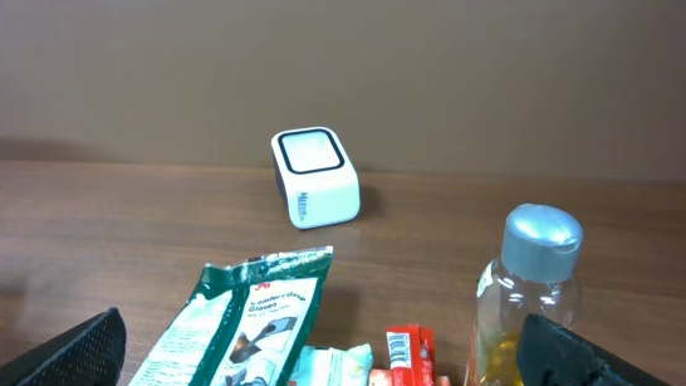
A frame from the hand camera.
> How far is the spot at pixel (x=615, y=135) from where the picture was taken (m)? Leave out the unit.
0.561
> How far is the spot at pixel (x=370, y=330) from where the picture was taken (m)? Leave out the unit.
0.344
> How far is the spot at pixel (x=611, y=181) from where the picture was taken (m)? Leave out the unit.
0.583
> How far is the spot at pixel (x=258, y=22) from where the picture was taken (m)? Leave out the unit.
0.556
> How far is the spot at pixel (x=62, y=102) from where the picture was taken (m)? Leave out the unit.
0.662
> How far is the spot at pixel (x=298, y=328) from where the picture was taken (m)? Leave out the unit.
0.295
